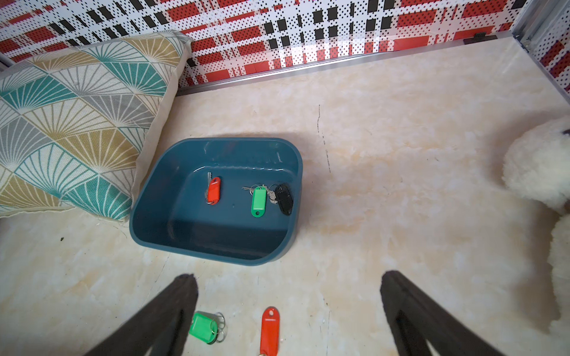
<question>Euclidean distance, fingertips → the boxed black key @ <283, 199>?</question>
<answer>8.6 inches</answer>
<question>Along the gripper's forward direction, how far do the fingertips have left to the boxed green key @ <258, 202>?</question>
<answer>8.1 inches</answer>
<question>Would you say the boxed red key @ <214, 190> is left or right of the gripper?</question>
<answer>Left</answer>
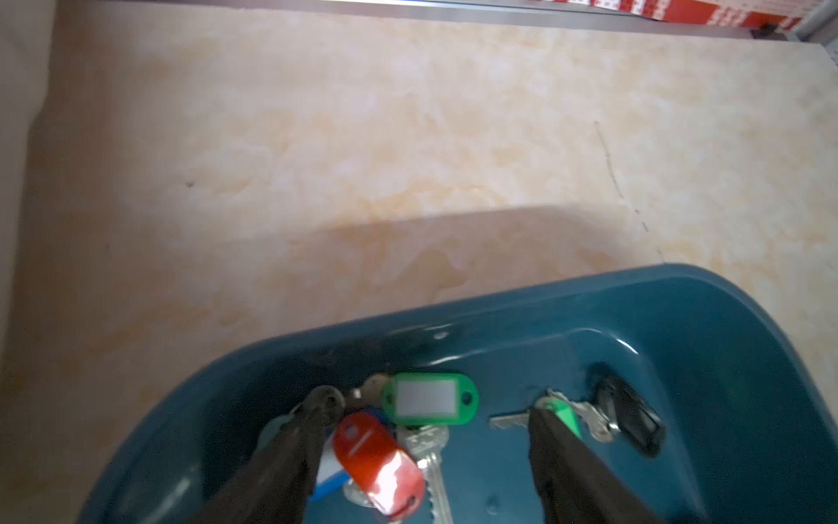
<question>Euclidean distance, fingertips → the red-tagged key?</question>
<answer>2.1 inches</answer>
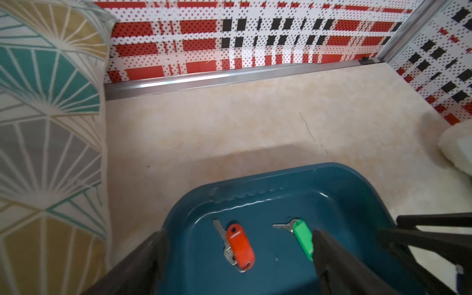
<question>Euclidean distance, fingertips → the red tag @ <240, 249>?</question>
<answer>4.8 inches</answer>
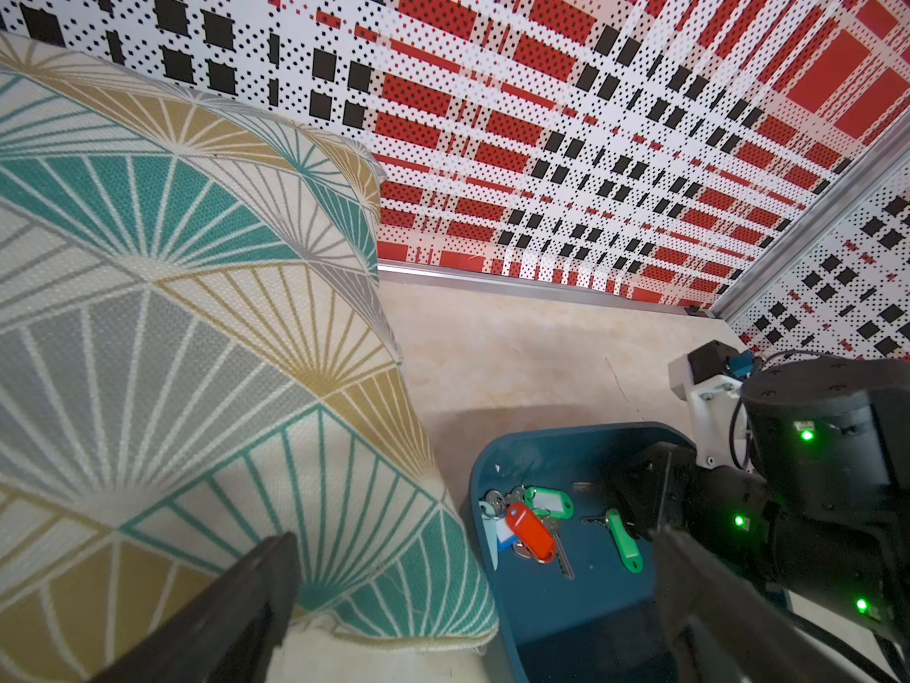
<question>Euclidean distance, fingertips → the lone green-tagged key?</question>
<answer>11.6 inches</answer>
